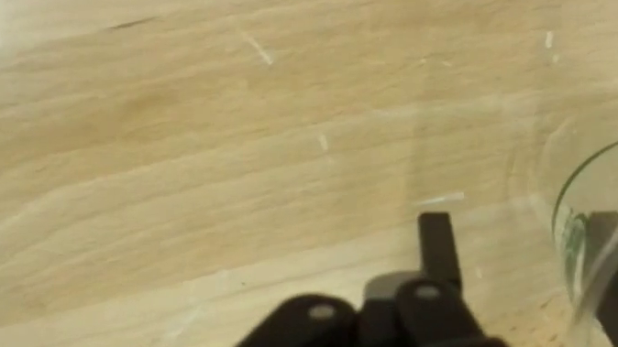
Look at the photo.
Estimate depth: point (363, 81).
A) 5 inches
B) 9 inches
B

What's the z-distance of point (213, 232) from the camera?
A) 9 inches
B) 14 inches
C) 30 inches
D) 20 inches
A

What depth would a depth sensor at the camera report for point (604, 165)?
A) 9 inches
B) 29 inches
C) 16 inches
A

